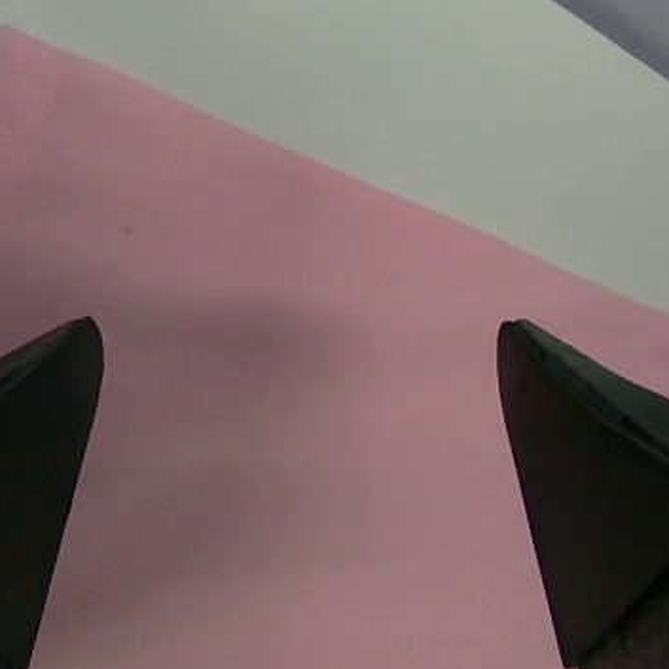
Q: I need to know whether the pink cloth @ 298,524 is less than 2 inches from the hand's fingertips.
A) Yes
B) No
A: B
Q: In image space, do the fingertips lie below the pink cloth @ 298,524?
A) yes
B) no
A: B
